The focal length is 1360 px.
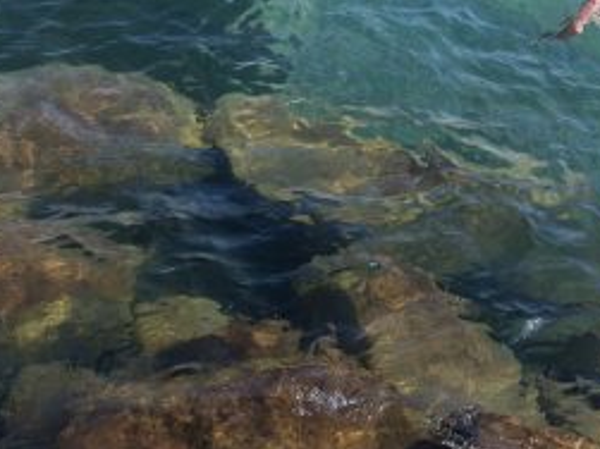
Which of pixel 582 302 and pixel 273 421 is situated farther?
pixel 582 302

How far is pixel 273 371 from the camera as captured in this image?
330 inches

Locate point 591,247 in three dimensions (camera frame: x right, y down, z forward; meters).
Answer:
(2.24, 0.17, 10.50)

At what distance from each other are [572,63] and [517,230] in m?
2.91

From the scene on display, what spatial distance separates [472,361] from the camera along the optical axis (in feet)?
29.0

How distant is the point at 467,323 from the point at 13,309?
9.94 feet

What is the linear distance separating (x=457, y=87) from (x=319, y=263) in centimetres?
334

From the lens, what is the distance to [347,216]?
1029 cm

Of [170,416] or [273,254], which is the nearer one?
[170,416]

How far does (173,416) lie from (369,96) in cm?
502

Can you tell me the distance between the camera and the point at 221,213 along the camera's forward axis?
10181mm

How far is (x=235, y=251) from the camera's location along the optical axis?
9805 millimetres

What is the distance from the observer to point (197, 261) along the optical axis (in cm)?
966

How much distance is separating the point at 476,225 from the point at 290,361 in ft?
8.12

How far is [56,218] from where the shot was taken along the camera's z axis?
9.87m

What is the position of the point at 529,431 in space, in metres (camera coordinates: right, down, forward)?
(1.37, 1.23, 8.17)

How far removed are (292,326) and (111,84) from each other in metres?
3.42

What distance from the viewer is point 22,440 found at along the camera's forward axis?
788 cm

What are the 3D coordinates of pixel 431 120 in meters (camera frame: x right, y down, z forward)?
(1.15, -0.91, 11.92)

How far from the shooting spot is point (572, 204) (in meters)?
11.0

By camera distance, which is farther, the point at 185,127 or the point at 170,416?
the point at 185,127
